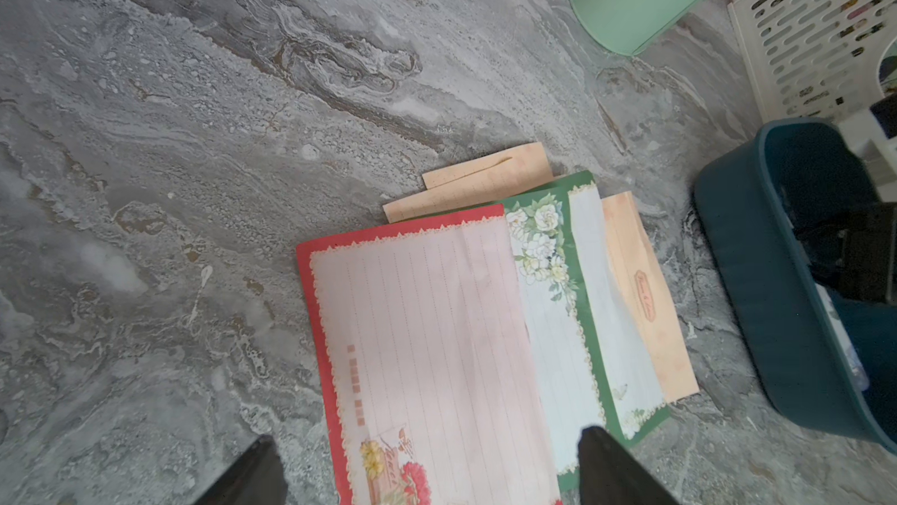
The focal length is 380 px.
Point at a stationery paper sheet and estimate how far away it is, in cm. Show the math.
Pixel: (438, 435)
Endpoints: (326, 409), (534, 370)
Size in pixels = sqrt((534 - 326)**2 + (409 - 370)**2) = 212 px
Physical size ~ 12.1 cm
Depth = focal length * physical size / size in pixels = 380 * 12.1 / 212 = 21.7 cm
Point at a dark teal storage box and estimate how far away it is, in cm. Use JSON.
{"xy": [794, 177], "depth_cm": 37.1}
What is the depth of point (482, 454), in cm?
21.4
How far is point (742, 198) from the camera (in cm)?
29.7
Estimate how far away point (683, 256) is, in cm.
32.3
